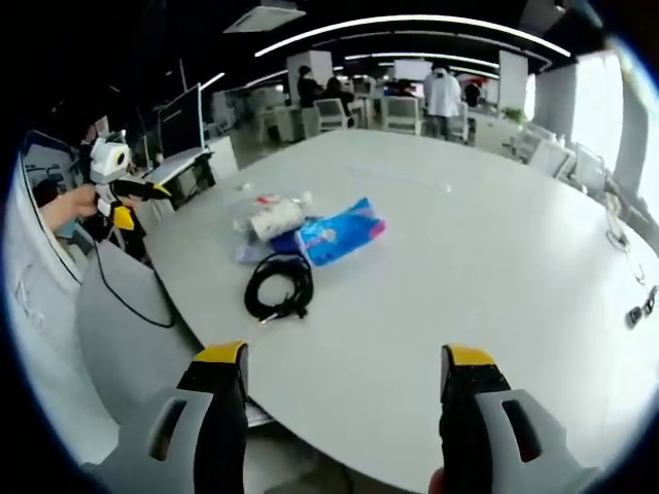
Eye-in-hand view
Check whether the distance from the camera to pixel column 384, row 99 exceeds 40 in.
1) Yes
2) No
1)
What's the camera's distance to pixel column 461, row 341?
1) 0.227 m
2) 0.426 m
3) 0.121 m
1)
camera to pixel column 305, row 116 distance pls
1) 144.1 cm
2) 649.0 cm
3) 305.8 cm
3)
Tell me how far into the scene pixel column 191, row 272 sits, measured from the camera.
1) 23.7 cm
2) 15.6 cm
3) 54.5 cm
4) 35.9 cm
4)
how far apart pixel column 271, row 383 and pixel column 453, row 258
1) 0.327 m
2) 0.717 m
1)
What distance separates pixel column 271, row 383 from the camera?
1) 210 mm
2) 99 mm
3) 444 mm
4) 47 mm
1)
